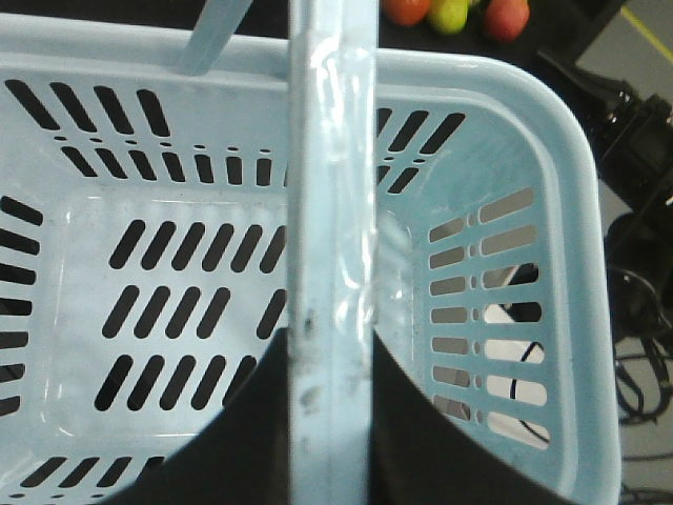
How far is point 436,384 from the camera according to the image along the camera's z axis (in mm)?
304

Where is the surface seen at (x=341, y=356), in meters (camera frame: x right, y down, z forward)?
(0.003, 0.021, 0.085)

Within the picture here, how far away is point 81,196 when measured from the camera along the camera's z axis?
0.316 m

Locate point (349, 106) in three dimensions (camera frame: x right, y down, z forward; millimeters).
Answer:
(4, -22, 93)

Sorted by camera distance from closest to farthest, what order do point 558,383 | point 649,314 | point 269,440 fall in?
point 269,440
point 558,383
point 649,314

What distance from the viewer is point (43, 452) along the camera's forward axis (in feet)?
0.926

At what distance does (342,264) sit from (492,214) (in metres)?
0.188

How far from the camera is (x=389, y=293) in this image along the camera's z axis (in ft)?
1.116

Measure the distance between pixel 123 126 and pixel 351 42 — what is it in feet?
0.589

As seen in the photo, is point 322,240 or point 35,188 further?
point 35,188

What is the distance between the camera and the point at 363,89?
9.3 centimetres

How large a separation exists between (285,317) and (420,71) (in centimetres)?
18.3

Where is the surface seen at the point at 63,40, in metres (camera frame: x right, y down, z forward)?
(-0.094, -0.068, 0.188)

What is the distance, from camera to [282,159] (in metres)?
0.279

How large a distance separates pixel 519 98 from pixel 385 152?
0.246 feet

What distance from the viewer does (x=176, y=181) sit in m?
0.312

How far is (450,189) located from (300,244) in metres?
0.206

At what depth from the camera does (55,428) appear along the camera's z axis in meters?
0.291

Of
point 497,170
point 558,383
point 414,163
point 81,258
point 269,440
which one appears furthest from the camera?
point 81,258

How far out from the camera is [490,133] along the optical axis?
0.738 feet

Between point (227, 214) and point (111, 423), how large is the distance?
139 mm

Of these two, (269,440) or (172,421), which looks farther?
(172,421)

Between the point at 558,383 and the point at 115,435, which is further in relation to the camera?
the point at 115,435
